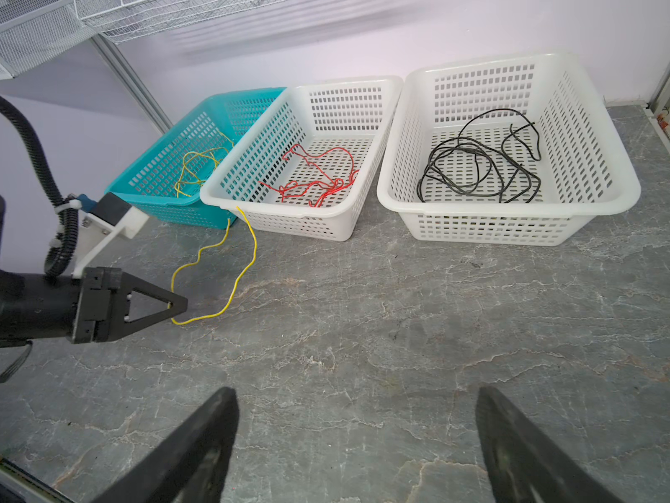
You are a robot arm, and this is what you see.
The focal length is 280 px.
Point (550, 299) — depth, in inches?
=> 12.3in
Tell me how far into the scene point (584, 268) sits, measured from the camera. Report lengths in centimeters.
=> 32.0cm
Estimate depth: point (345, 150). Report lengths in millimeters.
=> 593mm
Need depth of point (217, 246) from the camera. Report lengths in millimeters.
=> 543mm
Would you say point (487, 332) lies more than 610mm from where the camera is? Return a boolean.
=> false
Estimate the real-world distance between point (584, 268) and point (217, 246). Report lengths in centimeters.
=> 56.6cm
